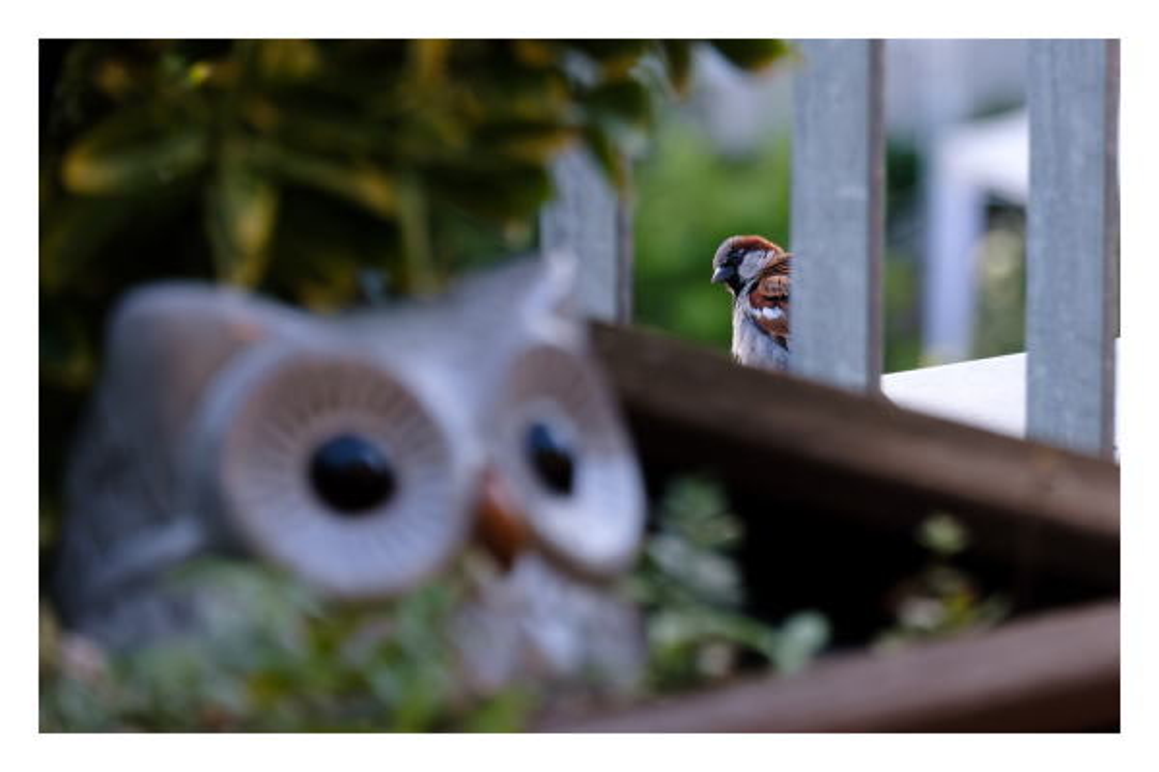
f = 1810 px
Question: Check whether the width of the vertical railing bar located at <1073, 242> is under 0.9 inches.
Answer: Nope.

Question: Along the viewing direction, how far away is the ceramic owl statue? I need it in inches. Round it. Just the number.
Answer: 24

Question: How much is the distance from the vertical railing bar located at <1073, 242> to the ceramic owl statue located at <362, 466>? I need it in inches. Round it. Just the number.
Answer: 14

